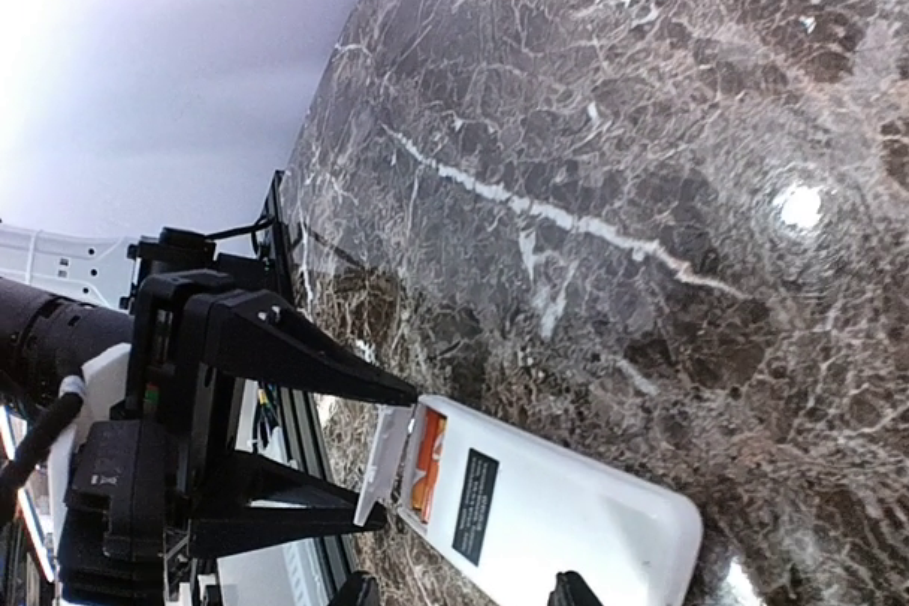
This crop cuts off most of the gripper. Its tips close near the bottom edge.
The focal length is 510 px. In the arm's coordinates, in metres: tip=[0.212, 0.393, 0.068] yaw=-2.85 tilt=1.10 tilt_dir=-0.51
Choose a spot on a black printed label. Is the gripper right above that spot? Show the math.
Black printed label: pixel (483, 469)
Where the gripper would land: (601, 564)
Error right in the picture ≈ -0.048 m
Error up in the picture ≈ 0.025 m
Picture right, in the arm's axes = (cos(yaw), sin(yaw)) = (cos(-2.85), sin(-2.85)) = (-0.958, -0.287)
Picture up, in the arm's axes = (-sin(yaw), cos(yaw)) = (0.287, -0.958)
Move = error right × picture right + error up × picture up = -0.048 × (-0.958, -0.287) + 0.025 × (0.287, -0.958) = (0.053, -0.010) m
New position = tip + move = (0.212, 0.393) + (0.053, -0.010) = (0.265, 0.383) m
Distance to move = √(0.053² + (-0.010)²) = 0.054 m
Lined up (within 0.02 m)? 0.054 ≥ 0.02, so no
